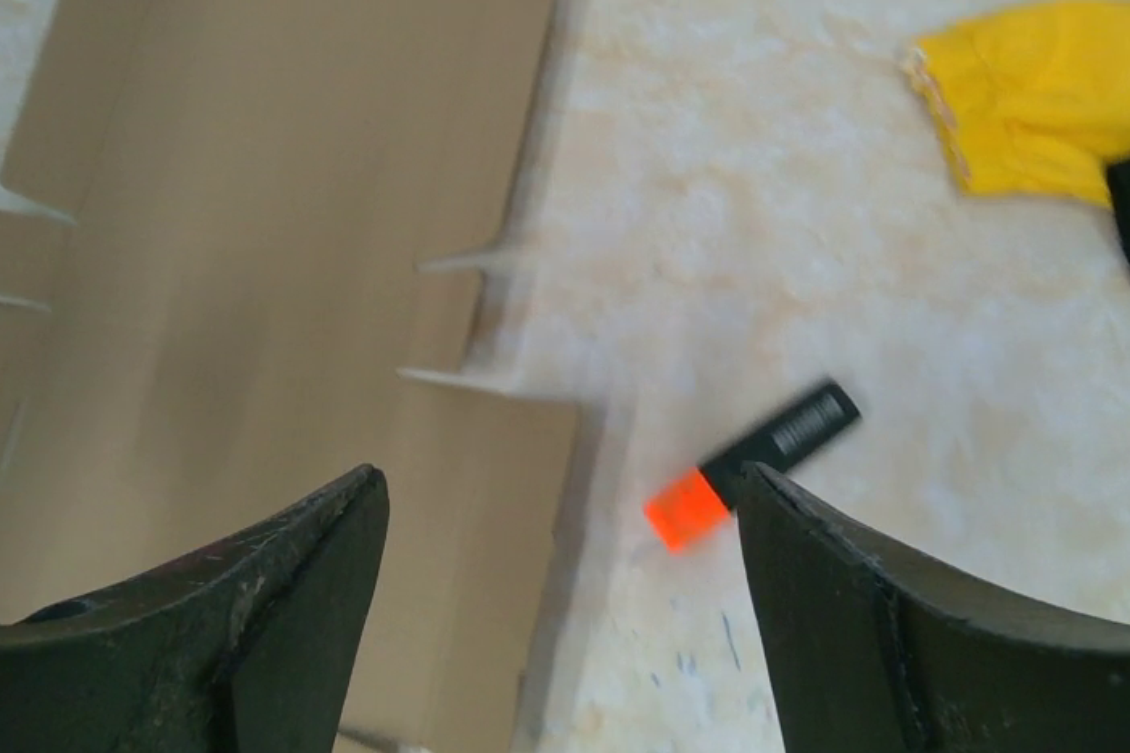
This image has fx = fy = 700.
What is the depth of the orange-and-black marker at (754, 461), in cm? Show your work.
Real size ≈ 10.3 cm
Edge pixels: (657, 531), (846, 396)
Apparent size = sqrt((846 - 657)^2 + (531 - 396)^2) = 232 px
Depth = focal length * real size / apparent size = 700 * 10.3 / 232 = 31.1 cm
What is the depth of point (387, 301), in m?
0.39
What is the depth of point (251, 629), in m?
0.09
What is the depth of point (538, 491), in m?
0.34
